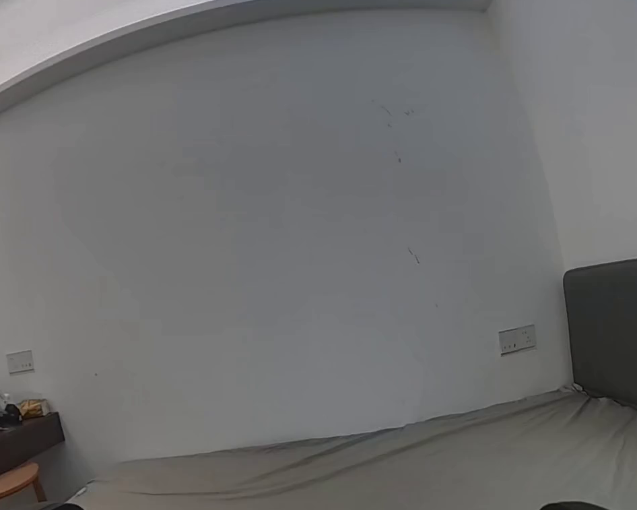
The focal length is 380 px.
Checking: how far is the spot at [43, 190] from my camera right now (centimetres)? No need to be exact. About 149 cm.
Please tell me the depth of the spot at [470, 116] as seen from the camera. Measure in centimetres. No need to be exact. About 155 cm.
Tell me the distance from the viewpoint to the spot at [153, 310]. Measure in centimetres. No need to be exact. About 142 cm.
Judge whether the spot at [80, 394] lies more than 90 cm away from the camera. Yep.
